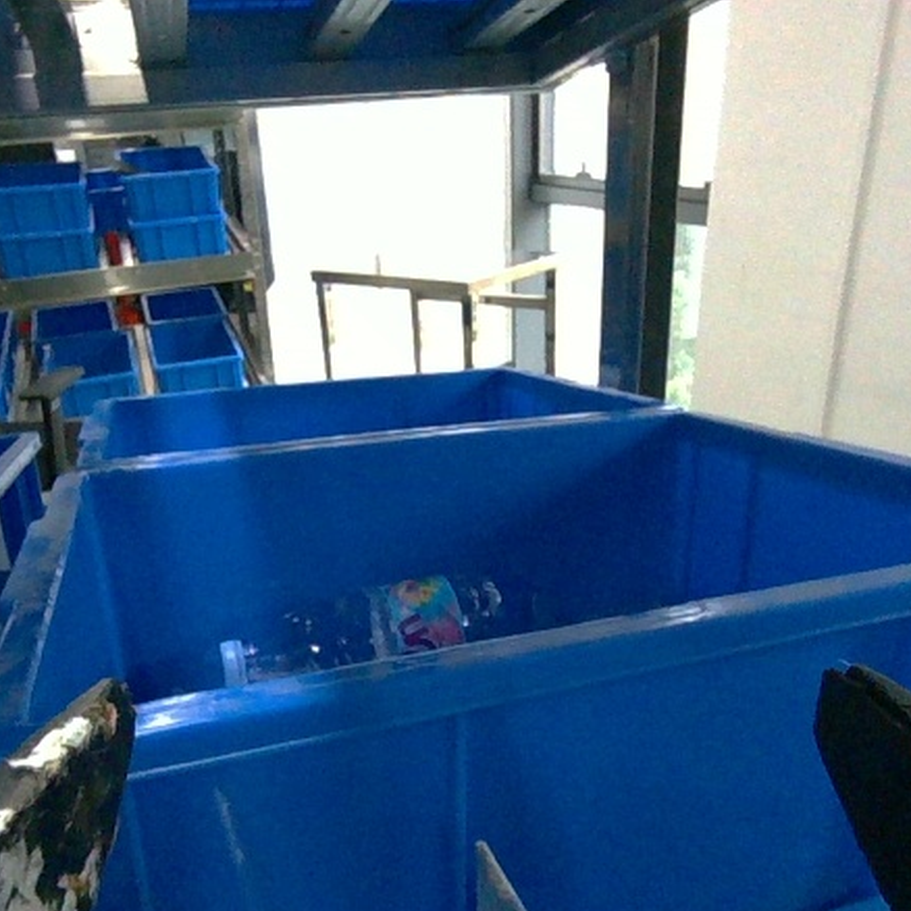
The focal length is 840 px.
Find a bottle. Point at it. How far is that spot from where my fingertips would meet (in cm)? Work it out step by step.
Where the fingertips would meet: at (482, 706), depth ≈ 10.0 cm
Bottle: at (423, 612), depth ≈ 57.3 cm
Forward = object depth - fingertip depth = 57.3 - 10.0 = 47.3 cm
Right of the fingertips ≈ 0.1 cm
Down from the fingertips ≈ 4.3 cm
Distance = √(forward² + right² + down²) = √(47.3² + 0.1² + 4.3²) = 47.5 cm
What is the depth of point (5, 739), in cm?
23.3
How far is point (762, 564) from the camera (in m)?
0.595
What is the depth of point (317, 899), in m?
0.270
